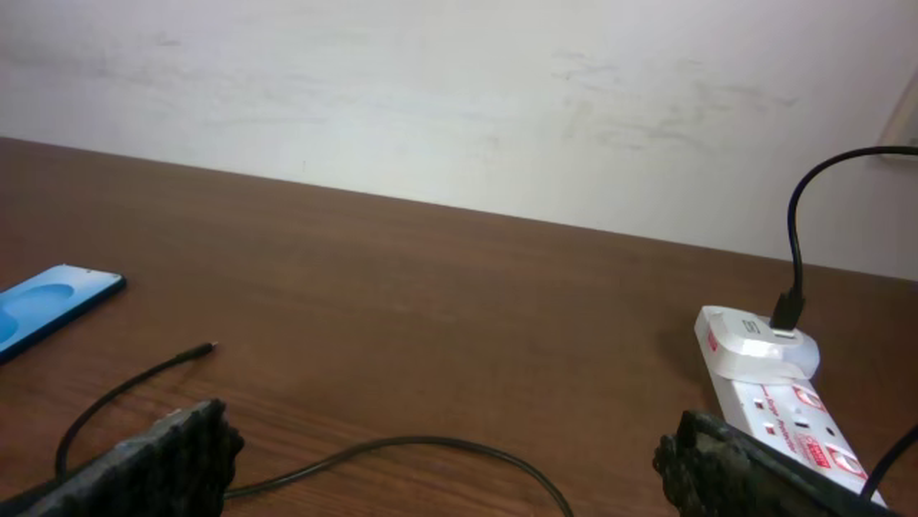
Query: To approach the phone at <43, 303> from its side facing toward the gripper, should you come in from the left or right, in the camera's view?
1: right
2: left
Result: 1
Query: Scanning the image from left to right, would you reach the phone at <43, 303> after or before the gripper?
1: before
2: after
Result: 1
